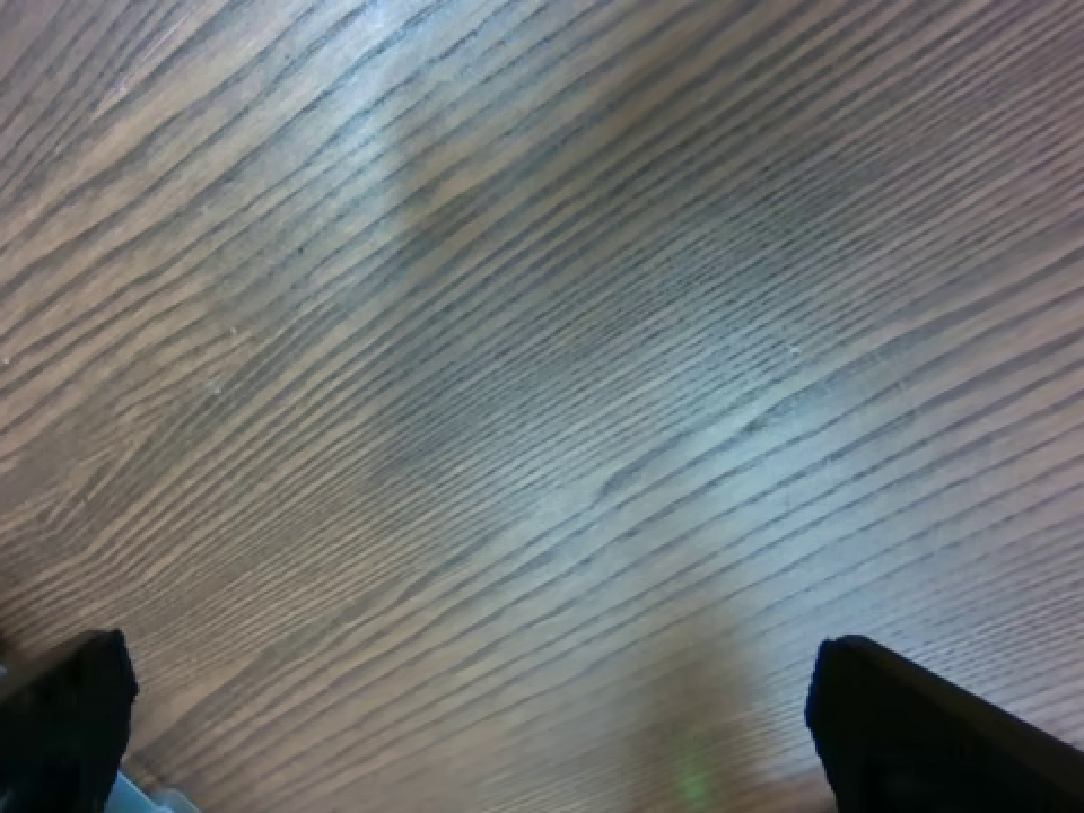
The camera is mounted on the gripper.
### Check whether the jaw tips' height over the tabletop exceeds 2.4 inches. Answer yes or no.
Yes.

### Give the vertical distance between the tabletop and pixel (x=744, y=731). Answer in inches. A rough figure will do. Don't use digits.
Zero inches.

